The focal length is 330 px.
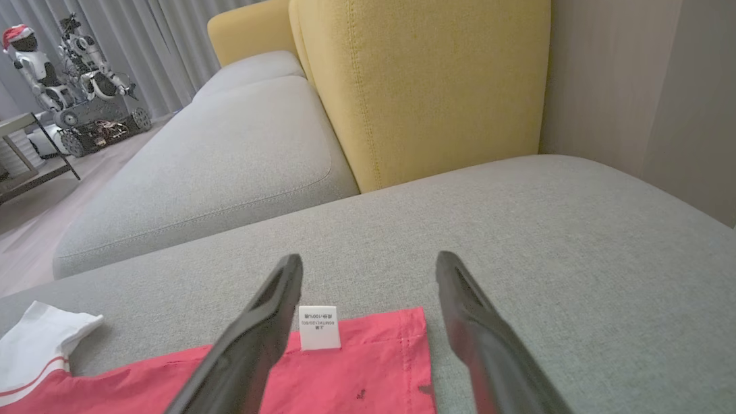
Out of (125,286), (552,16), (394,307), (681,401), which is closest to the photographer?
(681,401)

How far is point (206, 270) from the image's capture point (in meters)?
0.331

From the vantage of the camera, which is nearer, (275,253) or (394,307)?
(394,307)

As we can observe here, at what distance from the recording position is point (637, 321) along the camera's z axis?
20.3 centimetres

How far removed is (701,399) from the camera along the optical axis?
160 mm

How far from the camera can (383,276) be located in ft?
0.898

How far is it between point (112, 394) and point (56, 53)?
393.5 centimetres

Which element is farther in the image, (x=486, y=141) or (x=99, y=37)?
(x=99, y=37)

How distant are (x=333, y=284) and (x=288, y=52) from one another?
244.2 centimetres

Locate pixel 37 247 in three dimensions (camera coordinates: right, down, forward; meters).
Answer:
(-1.444, 0.171, 1.377)

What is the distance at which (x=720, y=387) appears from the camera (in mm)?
163

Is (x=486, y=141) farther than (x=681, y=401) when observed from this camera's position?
Yes

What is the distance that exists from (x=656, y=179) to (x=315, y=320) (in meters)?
0.476

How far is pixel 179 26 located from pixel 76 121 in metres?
1.204

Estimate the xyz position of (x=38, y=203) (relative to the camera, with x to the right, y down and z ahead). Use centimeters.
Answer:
(-194.4, -2.3, 188.1)

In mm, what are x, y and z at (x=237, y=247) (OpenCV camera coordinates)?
(-146, 46, 366)

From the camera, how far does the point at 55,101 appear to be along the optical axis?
9.067ft

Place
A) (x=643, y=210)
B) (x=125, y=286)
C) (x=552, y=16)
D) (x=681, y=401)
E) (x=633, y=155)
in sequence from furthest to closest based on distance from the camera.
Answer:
(x=552, y=16) > (x=633, y=155) > (x=125, y=286) > (x=643, y=210) > (x=681, y=401)

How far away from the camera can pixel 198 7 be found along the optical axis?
303.5 centimetres

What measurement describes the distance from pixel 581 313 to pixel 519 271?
51 millimetres

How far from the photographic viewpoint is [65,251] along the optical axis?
54.3 cm

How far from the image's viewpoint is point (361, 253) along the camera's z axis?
307 millimetres

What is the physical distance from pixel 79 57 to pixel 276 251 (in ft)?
11.299
